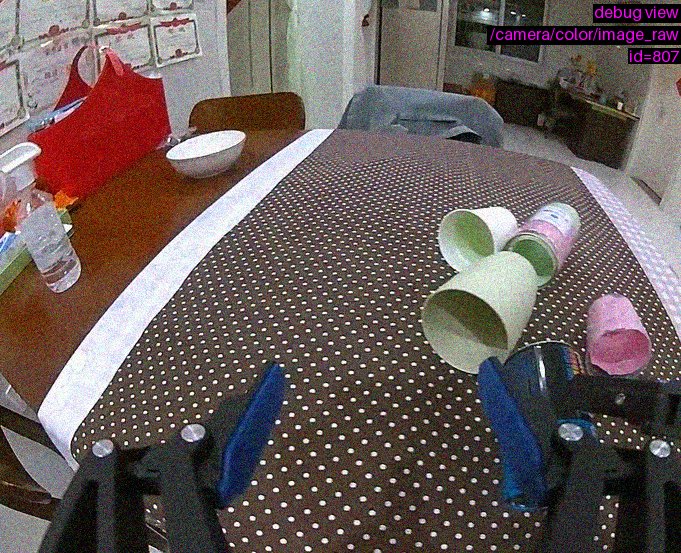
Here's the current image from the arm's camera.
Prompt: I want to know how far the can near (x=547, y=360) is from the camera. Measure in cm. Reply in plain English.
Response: The depth of the can near (x=547, y=360) is 19.2 centimetres.

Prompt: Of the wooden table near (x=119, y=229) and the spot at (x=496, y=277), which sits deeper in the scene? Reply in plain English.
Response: Comparing the spot at (x=496, y=277) and the wooden table near (x=119, y=229), the more distant object is the wooden table near (x=119, y=229).

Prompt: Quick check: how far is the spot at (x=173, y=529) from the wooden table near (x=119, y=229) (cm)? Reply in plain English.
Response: The direct distance between the spot at (x=173, y=529) and the wooden table near (x=119, y=229) works out to 55.7 centimetres.

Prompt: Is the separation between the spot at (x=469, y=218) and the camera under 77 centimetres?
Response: yes

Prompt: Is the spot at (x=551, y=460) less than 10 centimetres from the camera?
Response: yes

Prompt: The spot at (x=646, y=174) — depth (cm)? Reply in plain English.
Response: From where the picture was taken, the spot at (x=646, y=174) is about 254.2 centimetres away.

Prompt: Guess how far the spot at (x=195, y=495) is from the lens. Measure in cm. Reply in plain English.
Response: The distance between the lens and the spot at (x=195, y=495) is 5.6 centimetres.

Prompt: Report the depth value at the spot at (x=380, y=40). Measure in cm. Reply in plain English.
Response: The spot at (x=380, y=40) appears at a camera distance of 308.6 centimetres.

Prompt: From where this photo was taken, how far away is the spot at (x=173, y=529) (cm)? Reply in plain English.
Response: Measured from the camera, the spot at (x=173, y=529) is 4.6 centimetres away.

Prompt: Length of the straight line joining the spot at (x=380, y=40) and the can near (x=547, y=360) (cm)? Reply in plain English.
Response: The actual distance between the spot at (x=380, y=40) and the can near (x=547, y=360) is close to 396.8 centimetres.

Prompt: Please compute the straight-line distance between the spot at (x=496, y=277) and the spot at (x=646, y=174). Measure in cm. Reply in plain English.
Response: Measured in 3D, the distance from the spot at (x=496, y=277) to the spot at (x=646, y=174) is 426.5 centimetres.

